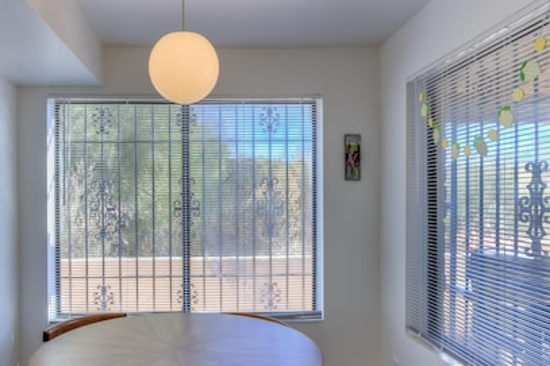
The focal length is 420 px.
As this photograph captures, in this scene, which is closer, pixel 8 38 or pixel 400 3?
pixel 8 38

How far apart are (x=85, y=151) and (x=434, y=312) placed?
231 centimetres

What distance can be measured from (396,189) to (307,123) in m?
0.73

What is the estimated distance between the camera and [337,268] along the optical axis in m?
2.84

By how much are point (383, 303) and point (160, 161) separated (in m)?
1.75

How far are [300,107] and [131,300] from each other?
173cm

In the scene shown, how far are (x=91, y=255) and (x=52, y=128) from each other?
2.90ft

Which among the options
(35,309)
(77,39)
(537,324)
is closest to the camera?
(537,324)

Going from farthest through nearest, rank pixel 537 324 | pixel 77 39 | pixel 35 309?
pixel 35 309, pixel 77 39, pixel 537 324

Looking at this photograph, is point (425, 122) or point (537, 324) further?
point (425, 122)

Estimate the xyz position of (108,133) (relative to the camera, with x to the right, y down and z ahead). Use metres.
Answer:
(-1.11, -0.33, 2.70)

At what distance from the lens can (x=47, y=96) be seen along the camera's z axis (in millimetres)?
2623

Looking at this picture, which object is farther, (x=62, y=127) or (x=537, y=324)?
(x=62, y=127)

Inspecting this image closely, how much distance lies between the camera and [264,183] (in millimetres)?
2835

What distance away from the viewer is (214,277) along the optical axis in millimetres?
2762

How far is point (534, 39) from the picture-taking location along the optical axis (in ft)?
5.51

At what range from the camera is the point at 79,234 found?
8.64 feet

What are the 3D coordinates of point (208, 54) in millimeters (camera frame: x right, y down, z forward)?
(-273, -513, 1700)

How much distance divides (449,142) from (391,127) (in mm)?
610

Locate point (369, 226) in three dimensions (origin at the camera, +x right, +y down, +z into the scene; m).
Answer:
(0.62, 0.30, 2.89)

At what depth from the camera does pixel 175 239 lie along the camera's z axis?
2732mm

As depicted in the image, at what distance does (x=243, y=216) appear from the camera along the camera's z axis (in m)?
2.81

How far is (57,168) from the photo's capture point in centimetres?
263
